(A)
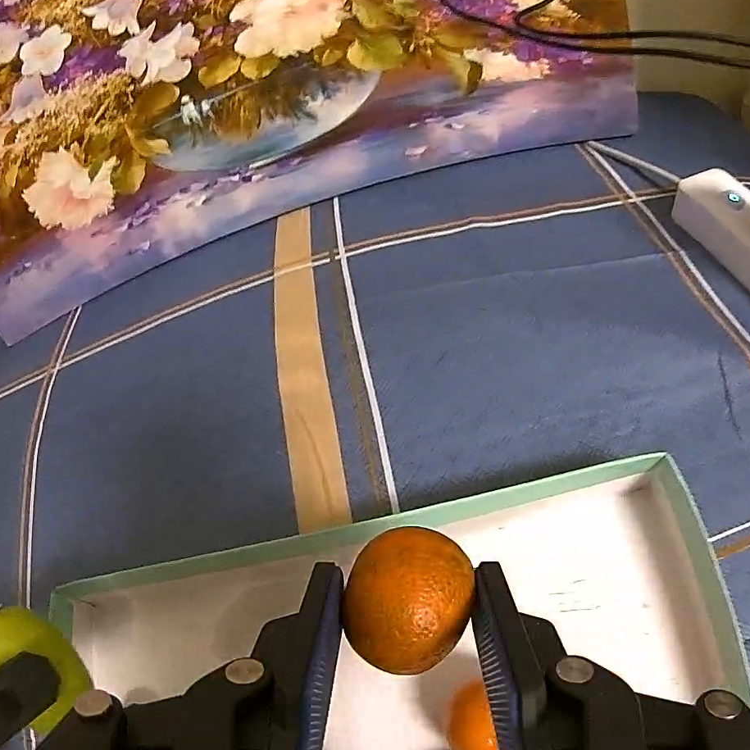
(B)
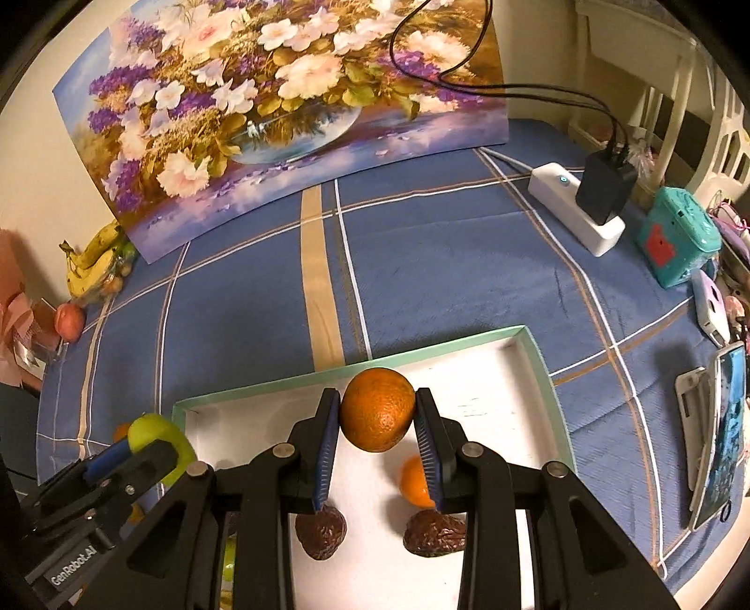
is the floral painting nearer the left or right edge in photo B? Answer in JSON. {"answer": "left"}
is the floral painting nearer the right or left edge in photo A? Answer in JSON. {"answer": "left"}
